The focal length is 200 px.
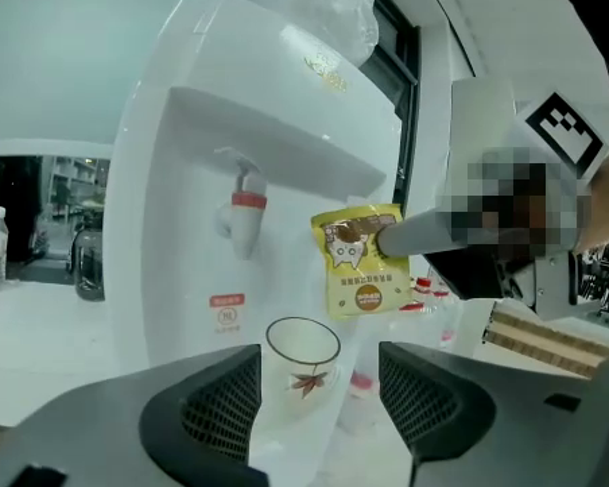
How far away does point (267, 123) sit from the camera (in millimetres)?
154

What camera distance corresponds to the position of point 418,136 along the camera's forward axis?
1.284m

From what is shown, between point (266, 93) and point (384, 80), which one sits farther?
point (384, 80)

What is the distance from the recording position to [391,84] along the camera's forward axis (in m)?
1.250

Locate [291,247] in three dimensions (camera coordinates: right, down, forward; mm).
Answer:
(-15, 5, 229)

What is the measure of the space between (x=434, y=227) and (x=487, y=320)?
1432 millimetres

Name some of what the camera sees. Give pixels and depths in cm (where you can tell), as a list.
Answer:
- clear cup [302, 370]
- water dispenser [201, 201]
- red tap [244, 200]: 13.4 cm
- yellow sachet [357, 256]: 16.4 cm

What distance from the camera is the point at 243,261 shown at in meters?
0.198

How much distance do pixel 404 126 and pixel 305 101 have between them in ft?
5.267

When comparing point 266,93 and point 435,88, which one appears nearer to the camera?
point 266,93

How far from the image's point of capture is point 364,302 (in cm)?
16.0

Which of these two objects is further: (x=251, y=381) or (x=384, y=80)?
(x=384, y=80)

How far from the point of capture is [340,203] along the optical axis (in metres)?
0.258

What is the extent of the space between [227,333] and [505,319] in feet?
8.024

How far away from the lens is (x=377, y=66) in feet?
3.727

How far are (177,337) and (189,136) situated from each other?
173 mm

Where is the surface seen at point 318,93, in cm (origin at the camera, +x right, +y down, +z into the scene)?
(1.1, -14.1, 16.6)

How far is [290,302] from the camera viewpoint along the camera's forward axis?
241 mm
